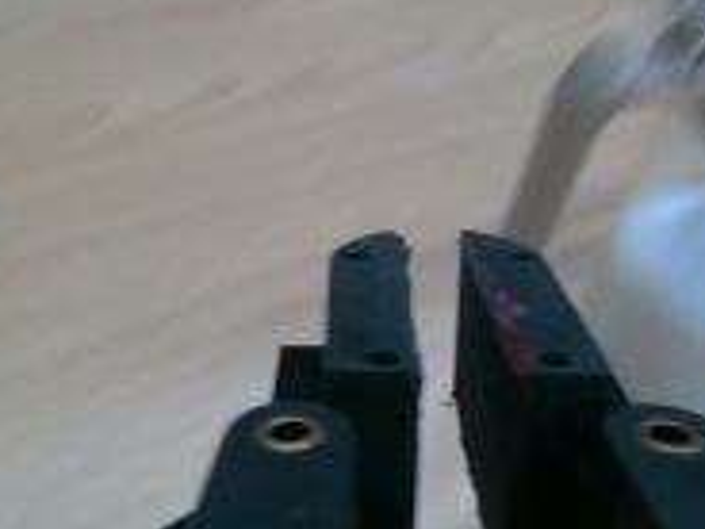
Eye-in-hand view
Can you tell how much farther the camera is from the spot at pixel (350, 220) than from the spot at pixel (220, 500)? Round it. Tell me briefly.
19 cm behind.
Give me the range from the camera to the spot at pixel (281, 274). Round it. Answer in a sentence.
It's about 23 cm away.
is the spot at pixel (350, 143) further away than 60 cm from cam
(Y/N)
N
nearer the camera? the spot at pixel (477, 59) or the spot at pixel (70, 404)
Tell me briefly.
the spot at pixel (70, 404)
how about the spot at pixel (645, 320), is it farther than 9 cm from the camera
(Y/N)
Y
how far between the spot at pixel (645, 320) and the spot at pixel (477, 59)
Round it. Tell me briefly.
Straight line: 17 cm.
